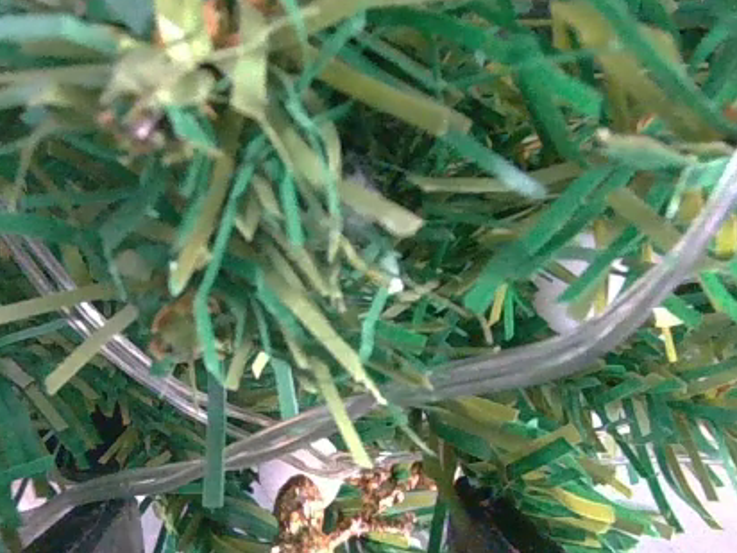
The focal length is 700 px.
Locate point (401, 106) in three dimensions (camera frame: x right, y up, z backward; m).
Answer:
(0.003, 0.015, -0.064)

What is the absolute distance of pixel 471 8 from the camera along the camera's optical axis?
0.066m

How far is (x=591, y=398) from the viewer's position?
107 millimetres

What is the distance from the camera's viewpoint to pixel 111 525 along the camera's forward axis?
78 mm

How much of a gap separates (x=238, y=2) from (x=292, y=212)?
18mm

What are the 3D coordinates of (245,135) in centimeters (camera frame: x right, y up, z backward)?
(-1.0, 1.2, -5.9)

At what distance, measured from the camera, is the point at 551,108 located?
0.225 ft

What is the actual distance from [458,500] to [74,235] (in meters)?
0.057

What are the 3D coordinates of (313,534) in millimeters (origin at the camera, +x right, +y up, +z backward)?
(-8, -39, -107)

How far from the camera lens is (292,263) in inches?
2.52

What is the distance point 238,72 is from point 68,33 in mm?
14

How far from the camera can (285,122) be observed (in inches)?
2.33

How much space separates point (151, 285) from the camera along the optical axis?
0.065 meters

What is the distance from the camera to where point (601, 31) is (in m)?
0.066

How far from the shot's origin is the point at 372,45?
64mm
